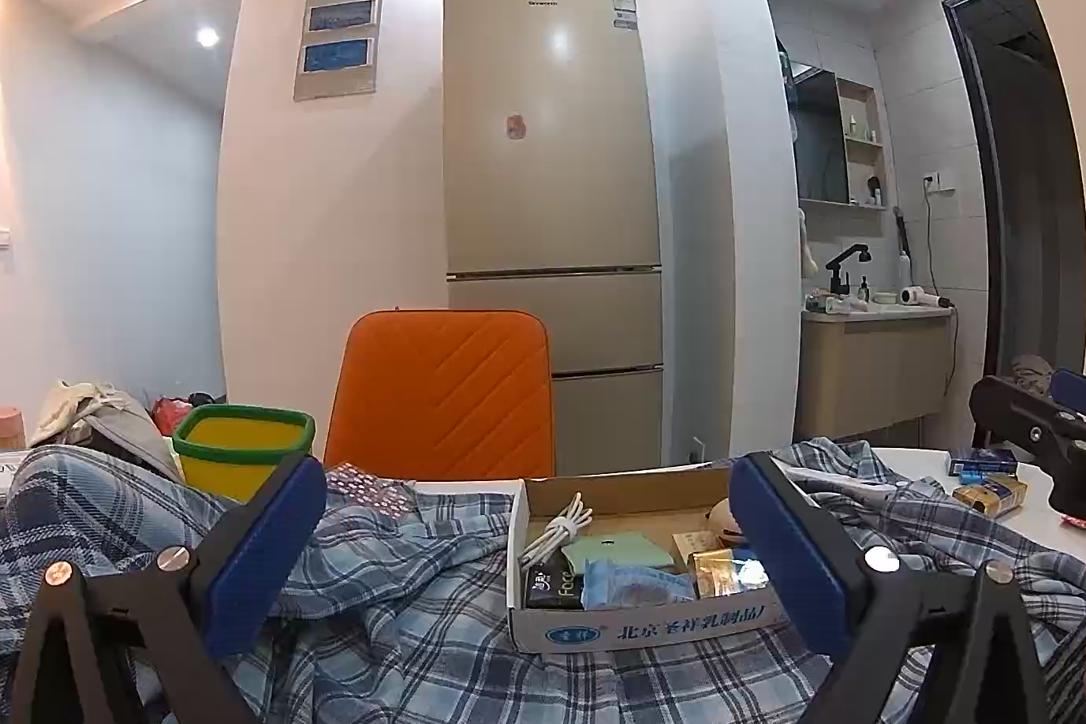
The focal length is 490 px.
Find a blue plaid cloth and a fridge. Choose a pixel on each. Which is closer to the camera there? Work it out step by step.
Blue plaid cloth: at (386, 677), depth: about 19.9 cm
Fridge: at (549, 172), depth: about 112.9 cm
Comparison: 19.9 < 112.9
Answer: blue plaid cloth
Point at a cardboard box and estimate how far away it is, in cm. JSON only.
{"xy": [667, 503], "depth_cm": 41.7}
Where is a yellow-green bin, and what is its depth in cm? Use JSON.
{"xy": [229, 449], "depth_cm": 35.1}
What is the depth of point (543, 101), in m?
1.114
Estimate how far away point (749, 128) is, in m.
1.246
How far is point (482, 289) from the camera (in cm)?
113.5
